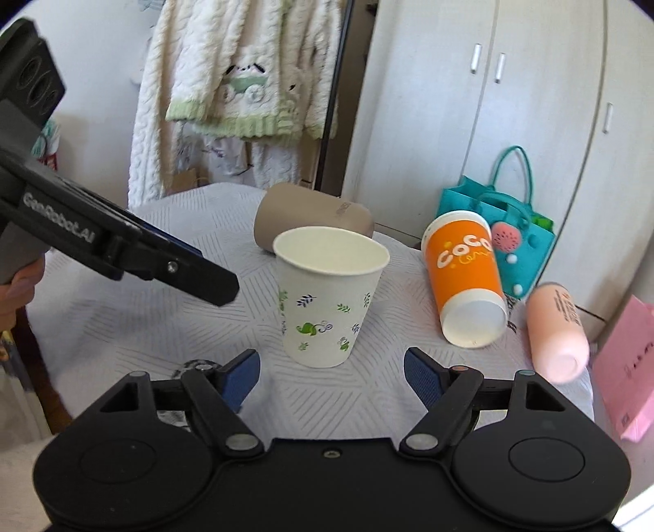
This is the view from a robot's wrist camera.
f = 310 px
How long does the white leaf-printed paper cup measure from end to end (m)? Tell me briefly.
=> Approximately 0.095 m.
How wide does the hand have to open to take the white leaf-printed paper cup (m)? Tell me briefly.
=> I'd estimate 0.059 m.
